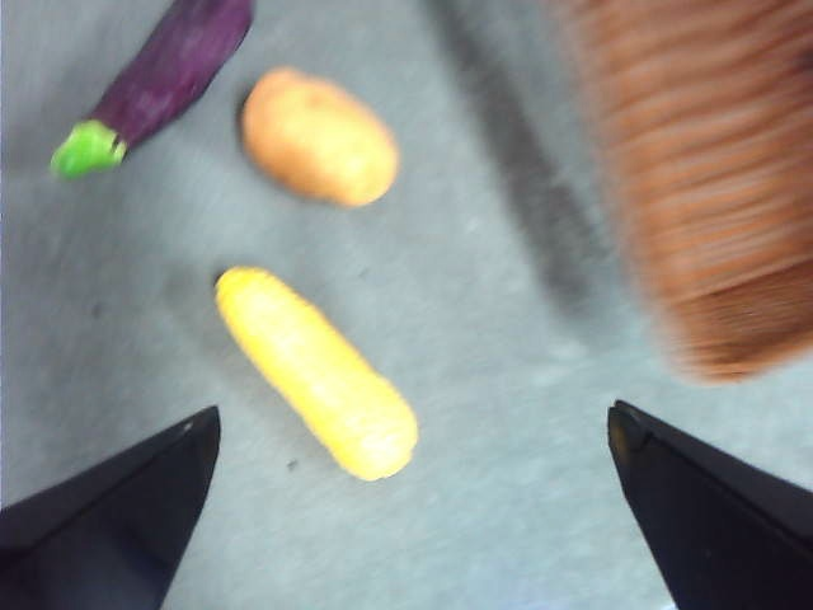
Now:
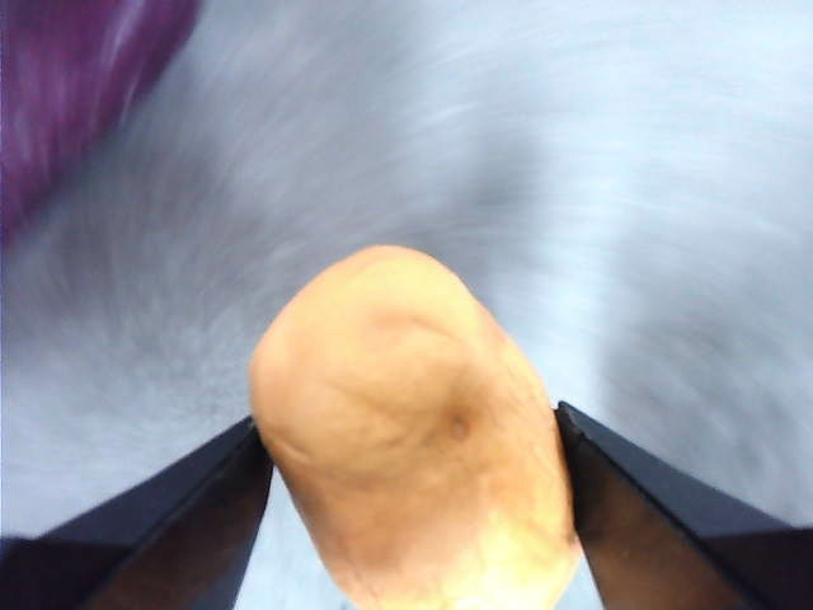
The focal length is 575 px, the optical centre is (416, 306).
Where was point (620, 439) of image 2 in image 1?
on the gripper
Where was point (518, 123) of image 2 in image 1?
[405, 57]
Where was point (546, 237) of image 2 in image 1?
[431, 108]
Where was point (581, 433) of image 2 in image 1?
on the gripper
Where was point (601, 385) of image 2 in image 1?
[477, 180]
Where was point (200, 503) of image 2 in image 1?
on the gripper
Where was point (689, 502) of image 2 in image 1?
on the gripper
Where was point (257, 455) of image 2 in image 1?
on the gripper
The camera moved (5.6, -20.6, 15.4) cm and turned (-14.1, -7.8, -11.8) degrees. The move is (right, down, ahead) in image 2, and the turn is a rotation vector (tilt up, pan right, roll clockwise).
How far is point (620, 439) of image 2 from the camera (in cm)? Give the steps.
Same point in image 1: it moves with the camera, so can't triangulate
Depth by eye: about 11.2 cm
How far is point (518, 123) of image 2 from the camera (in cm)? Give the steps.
Same point in image 1: (405, 57)
Lens distortion: small
Without the rotation = (405, 57) rotated by (14.1, 7.8, 11.8) degrees = (564, -127)
Disparity in y = -127 - 123 = -250 px
Pixels from centre = -127 - 306 = -433 px
Depth = (focal length * move down - pixels from centre * move ahead) / disparity = (575 * (-20.6) - (-433) * 15.4) / (-250) = (-11845 - (-6668.2)) / (-250) = -5176.8 / (-250) = 20.7 cm
